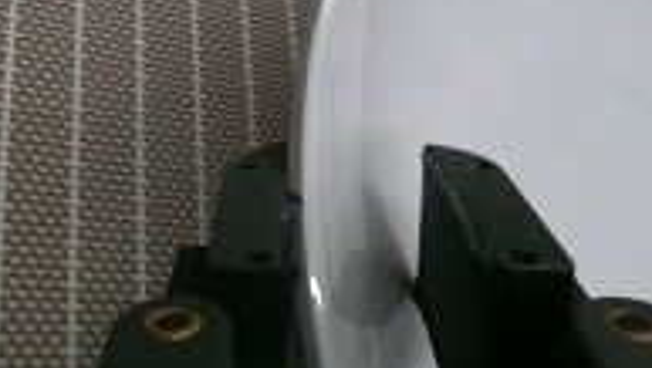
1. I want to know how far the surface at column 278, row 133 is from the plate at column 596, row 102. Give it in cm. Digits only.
9.3
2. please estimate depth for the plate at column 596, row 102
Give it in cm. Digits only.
20.2
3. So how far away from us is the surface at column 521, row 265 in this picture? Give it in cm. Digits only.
7.6
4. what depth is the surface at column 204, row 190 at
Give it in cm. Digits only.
14.9
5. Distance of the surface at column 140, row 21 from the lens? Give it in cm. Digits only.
15.3
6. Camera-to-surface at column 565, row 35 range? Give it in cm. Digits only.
19.4
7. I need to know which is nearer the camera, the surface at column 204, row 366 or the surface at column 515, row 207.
surface at column 204, row 366
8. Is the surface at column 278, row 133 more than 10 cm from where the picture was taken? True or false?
True.
